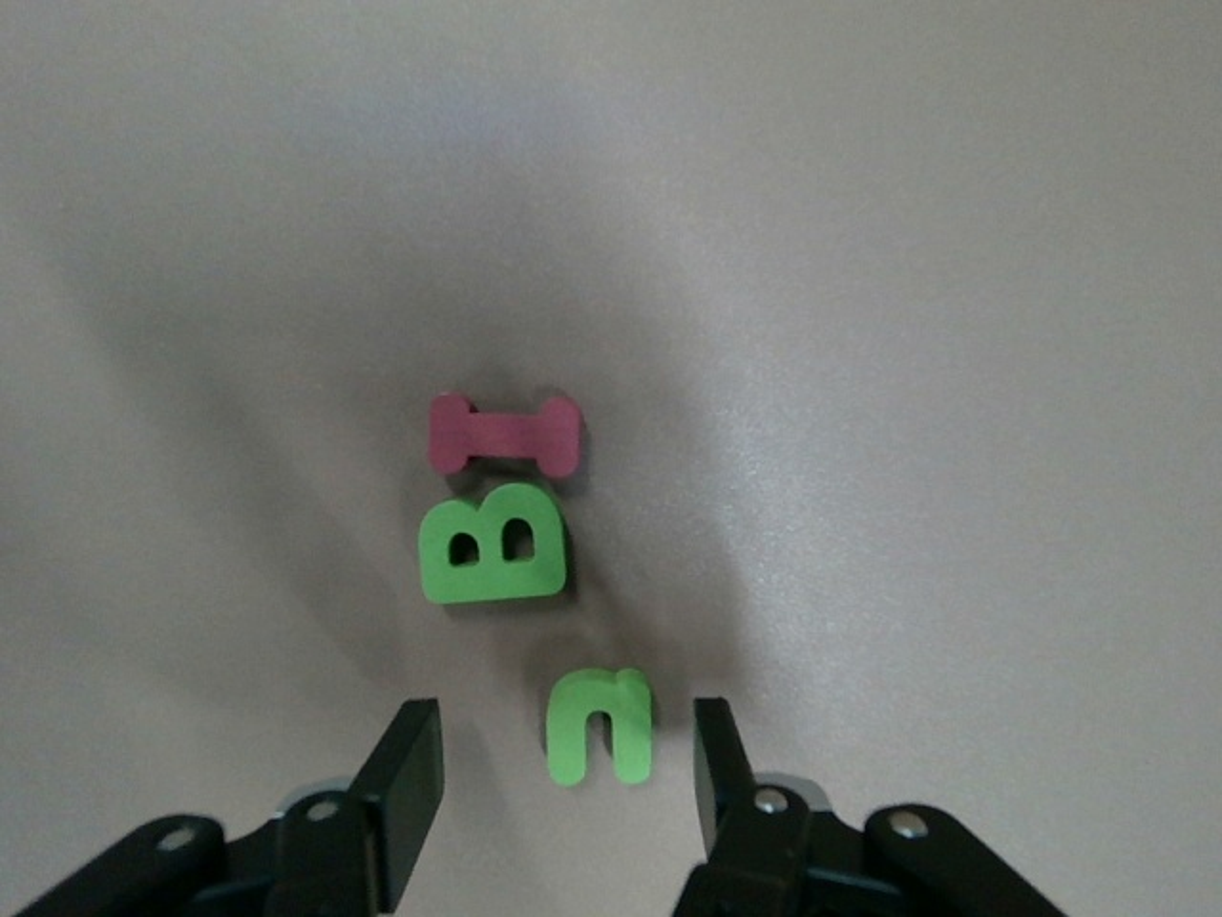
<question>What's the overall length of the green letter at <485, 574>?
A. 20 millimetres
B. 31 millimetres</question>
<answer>B. 31 millimetres</answer>
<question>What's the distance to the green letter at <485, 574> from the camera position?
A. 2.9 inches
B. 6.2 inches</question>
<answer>B. 6.2 inches</answer>
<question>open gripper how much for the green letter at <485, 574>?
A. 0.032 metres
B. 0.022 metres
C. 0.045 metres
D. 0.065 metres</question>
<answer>B. 0.022 metres</answer>
